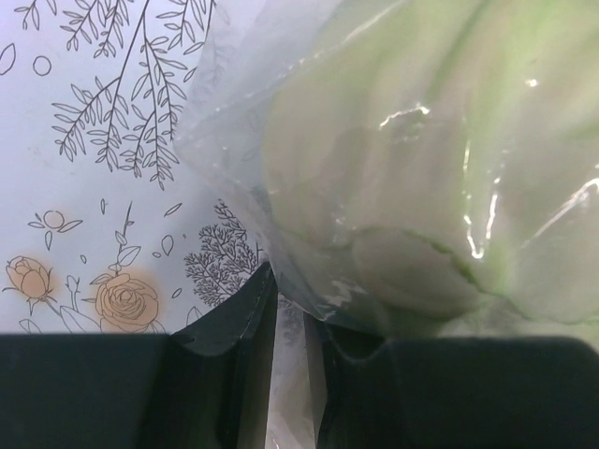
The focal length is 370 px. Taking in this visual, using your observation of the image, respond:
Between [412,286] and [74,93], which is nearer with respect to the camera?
[412,286]

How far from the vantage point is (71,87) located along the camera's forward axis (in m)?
0.12

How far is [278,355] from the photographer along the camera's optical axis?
16.7 cm

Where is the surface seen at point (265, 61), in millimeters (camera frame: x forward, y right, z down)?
(123, -9, -56)

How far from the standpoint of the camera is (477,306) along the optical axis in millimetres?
88

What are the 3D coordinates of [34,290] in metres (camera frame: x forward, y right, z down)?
(0.151, -0.108, 0.026)

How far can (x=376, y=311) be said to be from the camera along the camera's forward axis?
0.316 ft

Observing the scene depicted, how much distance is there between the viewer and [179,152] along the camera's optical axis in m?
0.13

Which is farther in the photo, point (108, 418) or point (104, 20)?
point (104, 20)

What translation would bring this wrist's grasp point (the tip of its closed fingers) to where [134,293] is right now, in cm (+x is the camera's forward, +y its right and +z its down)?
(0.4, -6.5, 0.9)

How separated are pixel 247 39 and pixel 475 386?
0.12 meters

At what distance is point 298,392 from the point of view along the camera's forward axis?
175 millimetres

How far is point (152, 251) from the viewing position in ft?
0.48

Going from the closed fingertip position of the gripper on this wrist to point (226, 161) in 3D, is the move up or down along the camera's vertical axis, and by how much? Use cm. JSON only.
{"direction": "up", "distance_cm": 4.2}

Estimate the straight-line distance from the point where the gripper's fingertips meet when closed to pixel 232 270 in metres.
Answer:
0.02

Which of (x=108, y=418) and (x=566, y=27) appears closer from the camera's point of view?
(x=108, y=418)

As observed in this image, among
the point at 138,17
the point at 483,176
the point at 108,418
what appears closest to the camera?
the point at 108,418

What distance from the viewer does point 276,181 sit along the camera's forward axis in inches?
3.76

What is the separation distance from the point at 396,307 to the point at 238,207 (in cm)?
7.3

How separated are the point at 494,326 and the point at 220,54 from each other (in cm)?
11.6

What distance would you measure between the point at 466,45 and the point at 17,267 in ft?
0.57

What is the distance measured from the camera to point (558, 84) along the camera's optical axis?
3.27 inches

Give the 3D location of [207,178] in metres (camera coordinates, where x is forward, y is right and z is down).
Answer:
(0.137, -0.032, -0.019)

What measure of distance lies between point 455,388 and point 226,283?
0.13 meters

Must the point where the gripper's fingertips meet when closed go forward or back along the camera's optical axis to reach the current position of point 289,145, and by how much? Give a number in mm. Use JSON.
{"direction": "back", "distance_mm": 56}

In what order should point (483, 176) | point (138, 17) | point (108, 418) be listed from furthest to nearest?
point (138, 17)
point (483, 176)
point (108, 418)

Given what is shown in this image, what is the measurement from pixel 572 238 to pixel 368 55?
2.56 inches
